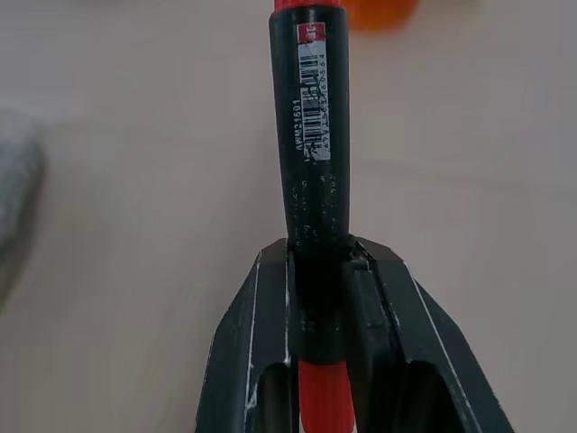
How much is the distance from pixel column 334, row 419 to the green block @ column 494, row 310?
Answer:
I can't see the green block here.
Can you tell how far pixel column 242, row 324 is from the camera?
Answer:
I'd say 2.5 inches.
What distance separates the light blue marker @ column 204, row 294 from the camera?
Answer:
I can't answer that: there isn't a light blue marker in the photo.
Range to the marker @ column 308, row 153?
Answer:
It's about 3.1 inches away.
